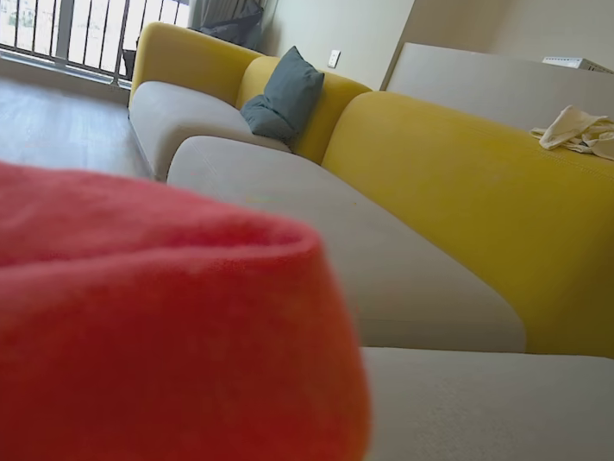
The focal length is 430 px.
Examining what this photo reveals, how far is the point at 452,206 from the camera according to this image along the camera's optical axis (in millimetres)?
1129

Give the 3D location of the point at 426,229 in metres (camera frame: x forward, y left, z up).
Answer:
(1.171, -0.305, 0.002)

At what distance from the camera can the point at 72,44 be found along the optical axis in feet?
9.653

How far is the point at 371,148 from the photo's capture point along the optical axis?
1444mm

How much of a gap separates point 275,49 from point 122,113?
111.9 cm

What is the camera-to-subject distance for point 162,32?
2371 millimetres

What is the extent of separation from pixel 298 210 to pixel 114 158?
1.333 m

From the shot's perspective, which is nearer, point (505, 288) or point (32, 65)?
point (505, 288)

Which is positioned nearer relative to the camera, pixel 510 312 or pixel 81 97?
pixel 510 312

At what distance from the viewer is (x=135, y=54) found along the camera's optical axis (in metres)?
2.677

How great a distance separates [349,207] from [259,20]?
2.488 metres

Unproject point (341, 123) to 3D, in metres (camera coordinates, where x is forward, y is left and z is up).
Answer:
(1.625, -0.125, 0.394)

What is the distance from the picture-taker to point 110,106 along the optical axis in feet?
9.344

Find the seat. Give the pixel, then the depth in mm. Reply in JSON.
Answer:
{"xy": [556, 445], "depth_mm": 501}

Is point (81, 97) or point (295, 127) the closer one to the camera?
point (295, 127)

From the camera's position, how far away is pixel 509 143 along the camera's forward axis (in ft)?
3.533

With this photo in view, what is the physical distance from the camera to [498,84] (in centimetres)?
141.2

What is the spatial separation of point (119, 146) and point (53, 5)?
1.554 meters
